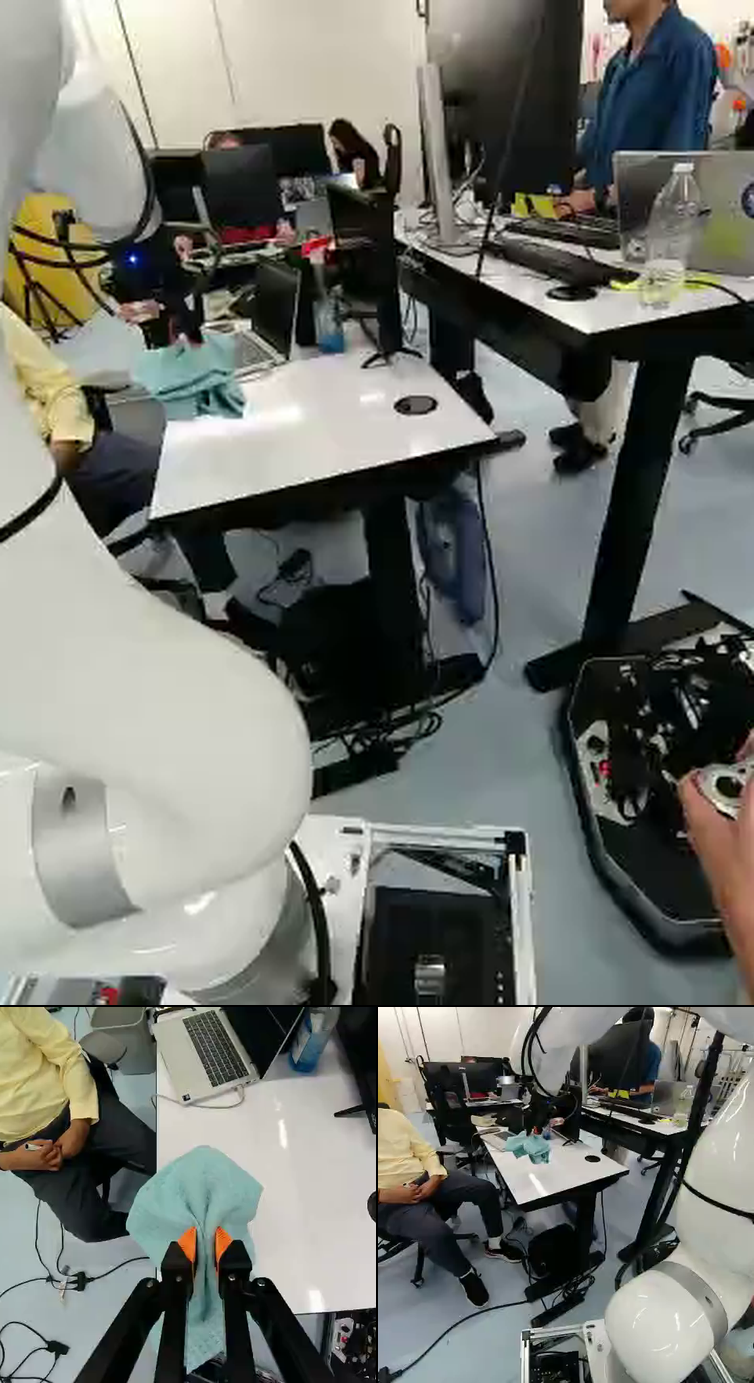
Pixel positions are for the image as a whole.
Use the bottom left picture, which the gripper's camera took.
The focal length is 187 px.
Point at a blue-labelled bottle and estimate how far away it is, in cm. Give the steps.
Position in the image: (312, 1042)
Endpoints: (298, 1031), (327, 1043)
Apparent span = √((327 - 298)² + (1043 - 1031)²) = 31 px
Real span ≈ 7.3 cm
Distance = focal length × real span / apparent span = 187 × 7.3 / 31 = 44.0 cm
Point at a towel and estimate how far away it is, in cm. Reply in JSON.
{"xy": [204, 1190], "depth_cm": 18.1}
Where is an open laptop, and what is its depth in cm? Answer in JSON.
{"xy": [212, 1054], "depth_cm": 51.2}
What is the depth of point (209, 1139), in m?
0.462
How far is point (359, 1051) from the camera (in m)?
0.417
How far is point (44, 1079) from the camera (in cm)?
60.5
